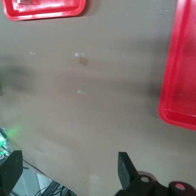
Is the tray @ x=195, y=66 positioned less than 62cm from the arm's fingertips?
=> Yes.
